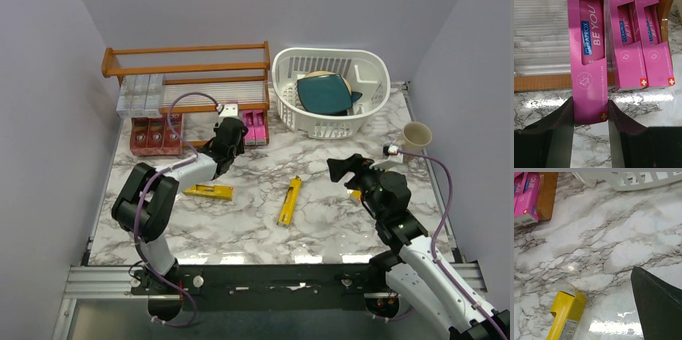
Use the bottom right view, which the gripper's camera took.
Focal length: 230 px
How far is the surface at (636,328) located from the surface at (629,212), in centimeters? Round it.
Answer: 18 cm
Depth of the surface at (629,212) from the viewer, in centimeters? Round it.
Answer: 38 cm
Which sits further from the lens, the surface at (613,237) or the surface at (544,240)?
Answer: The surface at (544,240)
